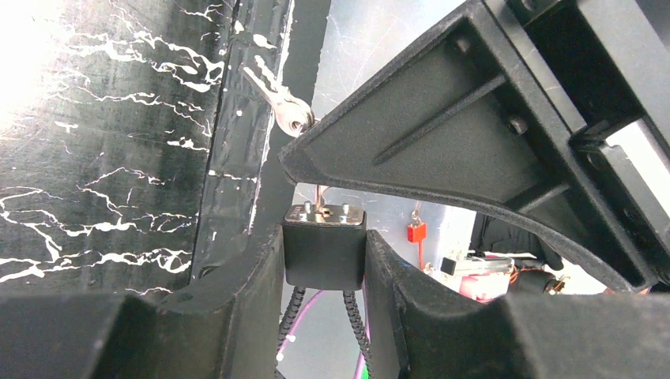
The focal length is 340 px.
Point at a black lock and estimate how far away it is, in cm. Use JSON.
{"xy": [324, 232], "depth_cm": 13.0}
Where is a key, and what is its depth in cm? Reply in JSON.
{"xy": [294, 114], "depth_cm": 12.8}
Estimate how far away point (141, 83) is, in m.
0.340
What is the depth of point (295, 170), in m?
0.128
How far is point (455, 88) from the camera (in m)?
0.108
